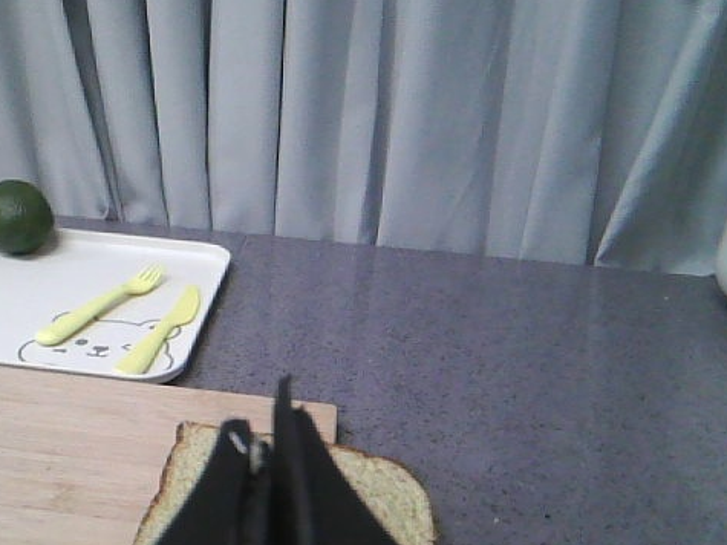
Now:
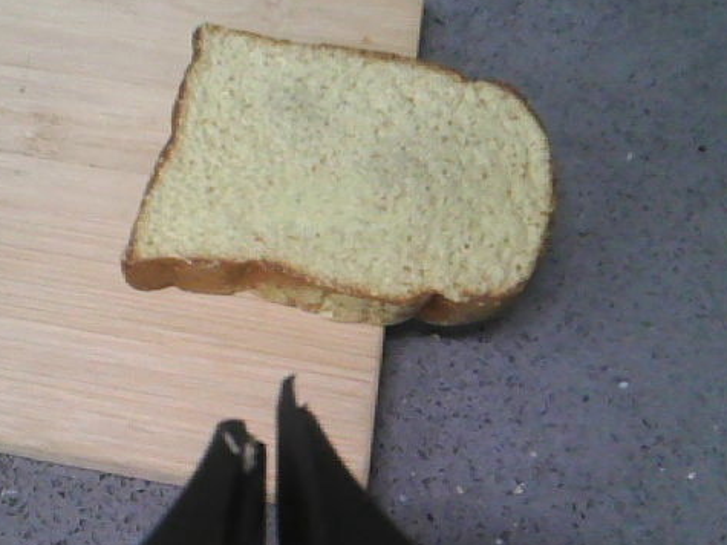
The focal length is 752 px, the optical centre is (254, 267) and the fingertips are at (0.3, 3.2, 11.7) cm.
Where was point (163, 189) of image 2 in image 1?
[153, 521]
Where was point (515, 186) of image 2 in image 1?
[407, 523]
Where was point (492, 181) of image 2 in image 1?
[391, 519]
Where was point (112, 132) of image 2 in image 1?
[114, 494]
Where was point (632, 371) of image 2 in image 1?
out of view
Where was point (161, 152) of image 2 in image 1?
[152, 500]
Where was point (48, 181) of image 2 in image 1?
[64, 527]
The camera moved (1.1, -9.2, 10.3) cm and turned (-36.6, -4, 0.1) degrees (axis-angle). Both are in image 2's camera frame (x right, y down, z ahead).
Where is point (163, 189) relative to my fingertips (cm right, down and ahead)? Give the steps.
In image 1: (153, 521)
Lens distortion: small
With the camera's turn undone = (153, 521) rotated by (36.6, 4, -0.1) degrees = (208, 23)
Shift in y = 23 − 189 = -166 px
Pixels from centre = 23 − 267 = -244 px
Depth = (focal length × move down − pixels from centre × move ahead) / shift = (752 × (-9.2) − (-244) × 10.3) / (-166) = (-6918.4 − (-2513.2)) / (-166) = -4405.2 / (-166) = 26.5 cm
Right of the camera = (x − centre x) × depth / focal length = (163 − 254) × 26.5 / 752 = -3.2 cm
Down from the camera = (y − centre y) × depth / focal length = (189 − 267) × 26.5 / 752 = -2.7 cm
Offset = (right, down, depth) − fingertips = (-3.2, -2.7, 26.5) − (0.3, 3.2, 11.7) = (-3.5, -5.9, 14.8) cm
Between the fingers? no
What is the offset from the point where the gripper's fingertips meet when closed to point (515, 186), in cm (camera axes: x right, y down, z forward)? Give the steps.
In image 1: (407, 523)
Lens distortion: small
With the camera's turn undone = (407, 523) rotated by (36.6, 4, -0.1) degrees = (463, 25)
Shift in y = 25 − 186 = -161 px
Pixels from centre = 25 − 267 = -242 px
Depth = (focal length × move down − pixels from centre × move ahead) / shift = (752 × (-9.2) − (-242) × 10.3) / (-161) = (-6918.4 − (-2492.6)) / (-161) = -4425.8 / (-161) = 27.5 cm
Right of the camera = (x − centre x) × depth / focal length = (515 − 254) × 27.5 / 752 = 9.5 cm
Down from the camera = (y − centre y) × depth / focal length = (186 − 267) × 27.5 / 752 = -3.0 cm
Offset = (right, down, depth) − fingertips = (9.5, -3.0, 27.5) − (0.3, 3.2, 11.7) = (9.2, -6.2, 15.8) cm
Between the fingers? no
